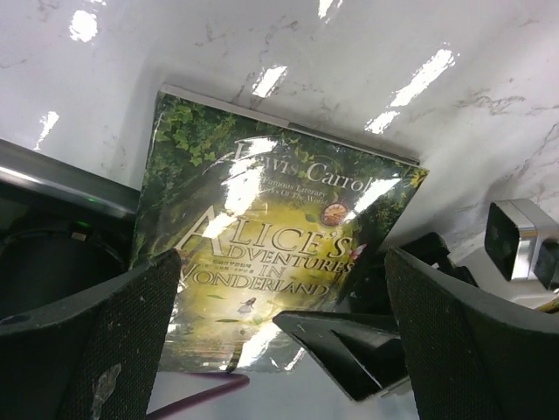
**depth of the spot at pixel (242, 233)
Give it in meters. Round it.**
0.20

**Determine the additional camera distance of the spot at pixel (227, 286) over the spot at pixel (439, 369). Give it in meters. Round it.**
0.13

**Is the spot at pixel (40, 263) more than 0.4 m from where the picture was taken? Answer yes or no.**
no

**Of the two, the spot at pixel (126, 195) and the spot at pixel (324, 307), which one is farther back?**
spot at pixel (324, 307)

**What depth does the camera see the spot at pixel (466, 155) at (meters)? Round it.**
0.21

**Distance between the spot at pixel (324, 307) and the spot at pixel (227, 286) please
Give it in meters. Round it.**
0.08

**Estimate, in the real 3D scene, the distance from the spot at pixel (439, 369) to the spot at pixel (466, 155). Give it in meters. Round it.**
0.15

